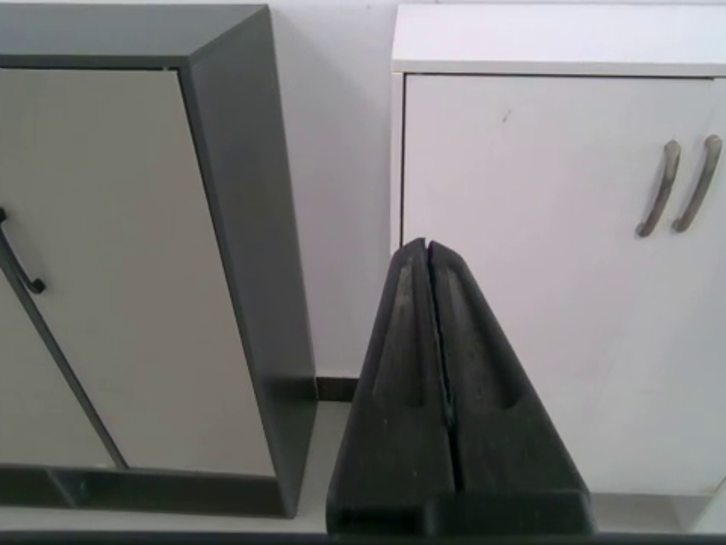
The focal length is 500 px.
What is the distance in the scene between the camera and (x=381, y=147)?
734 mm

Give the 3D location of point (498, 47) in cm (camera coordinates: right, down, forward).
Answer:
(11.4, -19.1, 42.6)

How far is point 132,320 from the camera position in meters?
0.60

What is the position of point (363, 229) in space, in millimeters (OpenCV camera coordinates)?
(0, -71, 823)

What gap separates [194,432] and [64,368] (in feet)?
0.62

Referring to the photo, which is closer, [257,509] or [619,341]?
[619,341]

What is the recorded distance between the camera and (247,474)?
0.80 meters

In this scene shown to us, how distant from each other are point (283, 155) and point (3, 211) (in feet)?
1.11

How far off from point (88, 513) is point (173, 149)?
777 millimetres

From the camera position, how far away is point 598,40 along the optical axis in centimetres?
45.0

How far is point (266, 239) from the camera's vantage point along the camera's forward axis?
2.145 feet

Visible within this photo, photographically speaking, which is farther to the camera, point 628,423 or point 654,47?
point 628,423

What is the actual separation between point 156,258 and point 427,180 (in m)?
0.29

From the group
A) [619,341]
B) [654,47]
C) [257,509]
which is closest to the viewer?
[654,47]

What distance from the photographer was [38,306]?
1.991 ft

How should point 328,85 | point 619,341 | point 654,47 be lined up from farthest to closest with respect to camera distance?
point 328,85, point 619,341, point 654,47

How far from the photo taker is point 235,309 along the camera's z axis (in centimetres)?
57.5

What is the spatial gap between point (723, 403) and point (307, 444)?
0.69 m

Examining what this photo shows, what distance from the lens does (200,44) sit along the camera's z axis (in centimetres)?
44.3

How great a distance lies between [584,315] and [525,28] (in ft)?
1.00

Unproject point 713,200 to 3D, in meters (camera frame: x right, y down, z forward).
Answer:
(0.315, -0.065, 0.442)

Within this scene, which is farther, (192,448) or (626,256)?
(192,448)

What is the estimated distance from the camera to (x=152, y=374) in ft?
2.18
